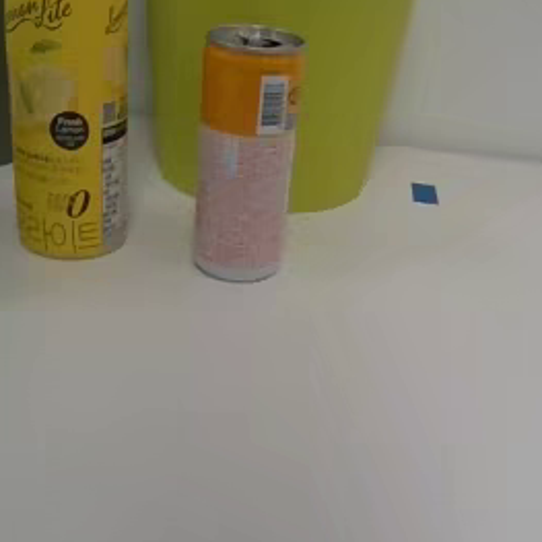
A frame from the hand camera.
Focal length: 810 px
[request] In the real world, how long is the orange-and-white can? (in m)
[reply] 0.142
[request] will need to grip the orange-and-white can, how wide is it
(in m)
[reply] 0.051
